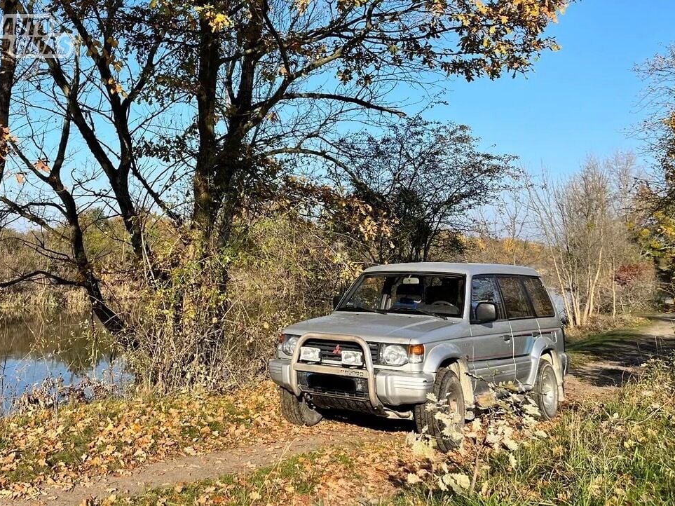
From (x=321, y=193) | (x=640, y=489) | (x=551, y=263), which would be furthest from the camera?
(x=551, y=263)

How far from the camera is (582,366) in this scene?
13979 mm

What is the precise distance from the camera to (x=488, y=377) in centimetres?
688

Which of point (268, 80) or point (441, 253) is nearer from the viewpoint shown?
point (268, 80)

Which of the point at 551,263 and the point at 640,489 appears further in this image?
the point at 551,263

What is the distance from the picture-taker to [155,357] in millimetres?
8275

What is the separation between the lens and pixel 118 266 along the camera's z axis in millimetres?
9677

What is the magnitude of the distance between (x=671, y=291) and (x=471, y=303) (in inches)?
201

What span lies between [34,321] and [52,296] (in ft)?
2.27

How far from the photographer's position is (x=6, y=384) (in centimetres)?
856

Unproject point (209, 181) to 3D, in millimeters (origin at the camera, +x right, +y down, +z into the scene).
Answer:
(-2157, -1197, 9750)

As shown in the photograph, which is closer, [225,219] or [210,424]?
[210,424]

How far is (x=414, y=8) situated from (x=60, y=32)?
6046 millimetres

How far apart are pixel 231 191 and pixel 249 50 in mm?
2362

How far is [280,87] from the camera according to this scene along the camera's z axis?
982cm

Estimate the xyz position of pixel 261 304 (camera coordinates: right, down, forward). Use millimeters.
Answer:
(-1212, 825, 9278)

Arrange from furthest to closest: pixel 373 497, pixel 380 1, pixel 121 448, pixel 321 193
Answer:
pixel 321 193 > pixel 380 1 > pixel 121 448 > pixel 373 497

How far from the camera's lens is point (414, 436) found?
4.29m

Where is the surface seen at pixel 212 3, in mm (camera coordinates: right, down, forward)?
(-1728, -3441, 7983)

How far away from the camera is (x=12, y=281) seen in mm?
10208

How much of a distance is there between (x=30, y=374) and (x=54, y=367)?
2.59 feet

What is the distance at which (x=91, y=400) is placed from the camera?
824 cm

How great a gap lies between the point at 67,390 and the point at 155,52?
651 cm
